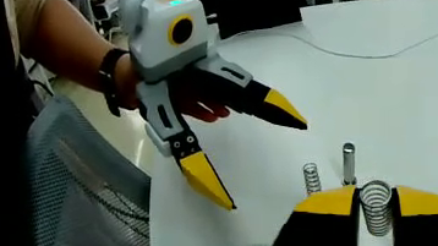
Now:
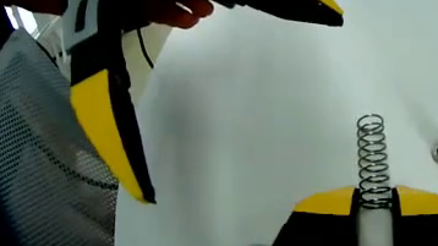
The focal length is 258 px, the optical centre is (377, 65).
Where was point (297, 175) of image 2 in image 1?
[275, 195]
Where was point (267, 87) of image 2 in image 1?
[250, 150]
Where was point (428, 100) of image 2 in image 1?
[342, 155]
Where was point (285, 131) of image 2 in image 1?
[266, 174]
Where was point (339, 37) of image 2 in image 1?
hidden
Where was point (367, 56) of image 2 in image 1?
[307, 131]
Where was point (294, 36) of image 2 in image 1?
hidden
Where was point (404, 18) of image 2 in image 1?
[330, 105]
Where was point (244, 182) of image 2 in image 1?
[246, 201]
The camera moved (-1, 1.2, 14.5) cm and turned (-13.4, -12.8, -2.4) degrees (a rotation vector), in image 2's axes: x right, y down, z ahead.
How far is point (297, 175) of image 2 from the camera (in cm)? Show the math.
In image 1: (275, 195)
Lens distortion: too large to triangulate
Depth ≈ 12.8 cm
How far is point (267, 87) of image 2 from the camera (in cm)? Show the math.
In image 1: (250, 150)
Lens distortion: too large to triangulate
Depth ≈ 17.7 cm
